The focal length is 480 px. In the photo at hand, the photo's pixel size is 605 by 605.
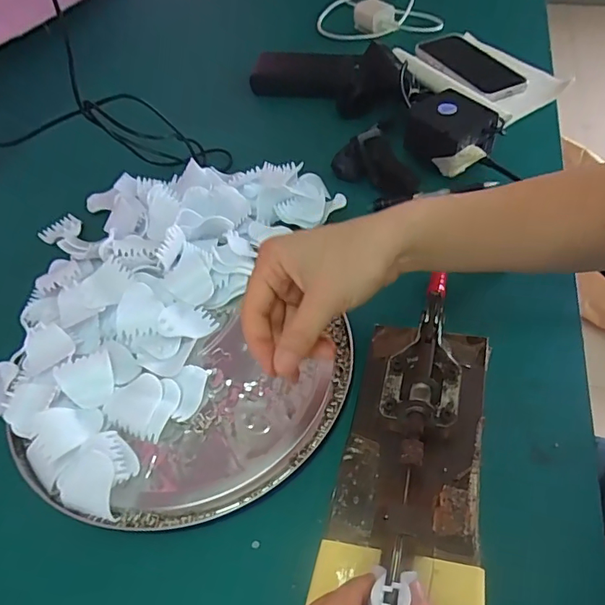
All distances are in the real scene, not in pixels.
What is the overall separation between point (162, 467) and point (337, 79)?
54.2cm

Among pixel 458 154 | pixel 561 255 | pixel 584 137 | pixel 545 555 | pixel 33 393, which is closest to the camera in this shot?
pixel 545 555

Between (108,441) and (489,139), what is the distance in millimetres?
465

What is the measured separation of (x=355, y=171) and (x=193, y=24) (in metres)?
0.62

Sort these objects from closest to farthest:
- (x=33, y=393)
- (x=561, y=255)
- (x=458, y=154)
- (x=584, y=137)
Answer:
1. (x=561, y=255)
2. (x=33, y=393)
3. (x=458, y=154)
4. (x=584, y=137)

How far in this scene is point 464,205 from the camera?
30.7 centimetres

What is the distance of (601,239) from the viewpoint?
317 mm

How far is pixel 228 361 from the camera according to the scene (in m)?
0.41

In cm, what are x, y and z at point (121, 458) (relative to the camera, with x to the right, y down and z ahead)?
(-12.5, 11.2, 34.9)

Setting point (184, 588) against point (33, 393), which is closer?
point (184, 588)

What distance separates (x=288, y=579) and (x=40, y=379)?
0.24 metres

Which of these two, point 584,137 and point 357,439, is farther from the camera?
point 584,137

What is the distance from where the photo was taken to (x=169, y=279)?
17.36 inches

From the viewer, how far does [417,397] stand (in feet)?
1.00

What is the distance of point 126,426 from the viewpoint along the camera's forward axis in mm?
372

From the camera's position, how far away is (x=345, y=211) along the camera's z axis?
50.3 centimetres

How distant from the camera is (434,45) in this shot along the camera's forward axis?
27.66 inches

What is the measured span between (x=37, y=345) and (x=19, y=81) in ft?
1.96

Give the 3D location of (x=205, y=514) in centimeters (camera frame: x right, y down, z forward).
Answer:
(-6.6, 14.9, 33.3)

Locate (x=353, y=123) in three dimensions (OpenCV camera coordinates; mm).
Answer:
(69, -223, 633)

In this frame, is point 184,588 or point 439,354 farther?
point 439,354

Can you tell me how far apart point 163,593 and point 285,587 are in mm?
81

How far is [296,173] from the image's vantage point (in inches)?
21.69
